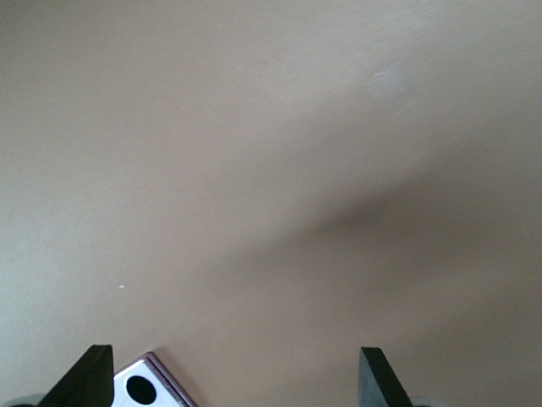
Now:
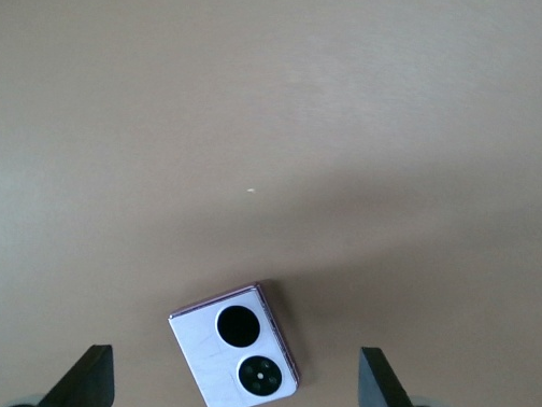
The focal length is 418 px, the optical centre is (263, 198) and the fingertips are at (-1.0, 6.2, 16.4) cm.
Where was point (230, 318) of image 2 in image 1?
[134, 385]
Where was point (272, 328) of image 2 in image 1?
[166, 387]
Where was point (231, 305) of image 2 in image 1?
[132, 375]
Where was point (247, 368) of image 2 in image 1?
out of view
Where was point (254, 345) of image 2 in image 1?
[156, 402]
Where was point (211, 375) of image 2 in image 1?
out of view
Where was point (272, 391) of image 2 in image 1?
out of view
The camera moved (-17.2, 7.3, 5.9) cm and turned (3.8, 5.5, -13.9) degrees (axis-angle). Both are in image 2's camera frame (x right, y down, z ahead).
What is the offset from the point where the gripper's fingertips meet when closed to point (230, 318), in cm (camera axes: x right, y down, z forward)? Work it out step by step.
Match in image 1: (134, 385)
Lens distortion: small
With the camera's turn undone = (134, 385) rotated by (-3.8, -5.5, 13.9) degrees = (36, 383)
Shift in x = 36 − 230 = -194 px
Pixels from centre = 36 − 263 = -227 px
Depth = (focal length × move right − pixels from centre × move ahead) ÷ shift = (418 × (-17.2) − (-227) × 5.9) ÷ (-194) = (-7189.6 − (-1339.3)) ÷ (-194) = -5850.3 ÷ (-194) = 30.2 cm
Right of the camera = (x − centre x) × depth ÷ focal length = (230 − 263) × 30.2 ÷ 418 = -2.4 cm
Down from the camera = (y − centre y) × depth ÷ focal length = (318 − 198) × 30.2 ÷ 418 = 8.7 cm
From the fingertips = (right, down, depth) − fingertips = (-2.4, 8.7, 30.2) − (-1.0, 6.2, 16.4) = (-1.4, 2.5, 13.8) cm
Would the fingertips close on that exact spot? no
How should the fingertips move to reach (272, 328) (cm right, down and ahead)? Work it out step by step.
Match in image 1: (166, 387)
Lens distortion: small
With the camera's turn undone = (166, 387) rotated by (-3.8, -5.5, 13.9) degrees = (70, 392)
Shift in x = 70 − 272 = -202 px
Pixels from centre = 70 − 263 = -193 px
Depth = (focal length × move right − pixels from centre × move ahead) ÷ shift = (418 × (-17.2) − (-193) × 5.9) ÷ (-202) = (-7189.6 − (-1138.7)) ÷ (-202) = -6050.9 ÷ (-202) = 30.0 cm
Right of the camera = (x − centre x) × depth ÷ focal length = (272 − 263) × 30.0 ÷ 418 = 0.6 cm
Down from the camera = (y − centre y) × depth ÷ focal length = (328 − 198) × 30.0 ÷ 418 = 9.3 cm
From the fingertips = (right, down, depth) − fingertips = (0.6, 9.3, 30.0) − (-1.0, 6.2, 16.4) = (1.6, 3.1, 13.6) cm
Would the fingertips close on that exact spot? no
